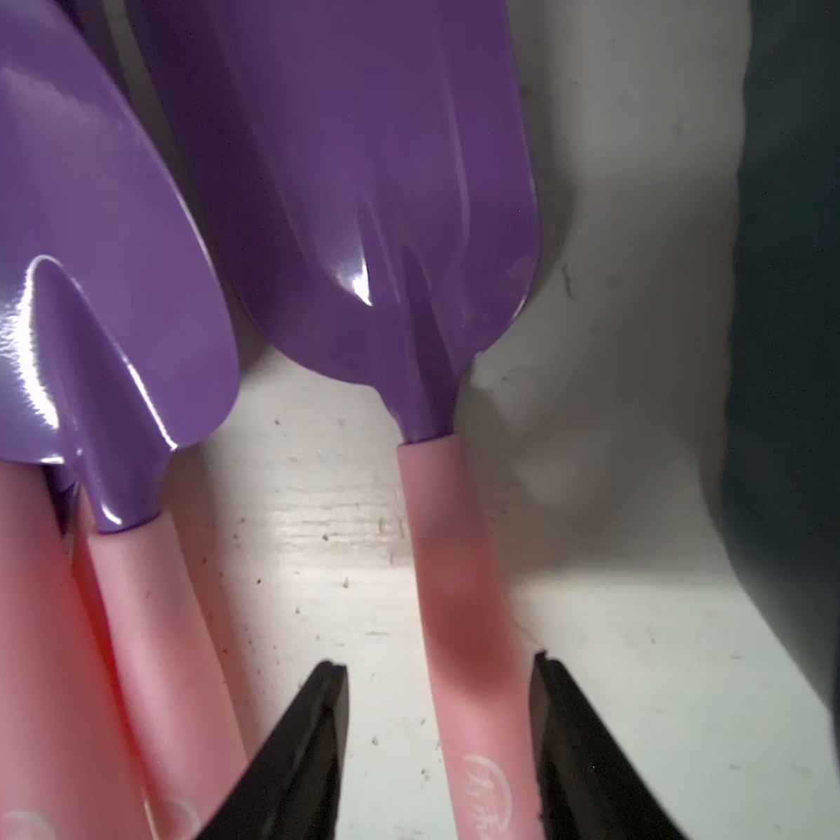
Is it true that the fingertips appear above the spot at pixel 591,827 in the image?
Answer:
yes
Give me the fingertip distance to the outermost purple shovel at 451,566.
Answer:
2 centimetres
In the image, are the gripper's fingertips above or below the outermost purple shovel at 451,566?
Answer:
below
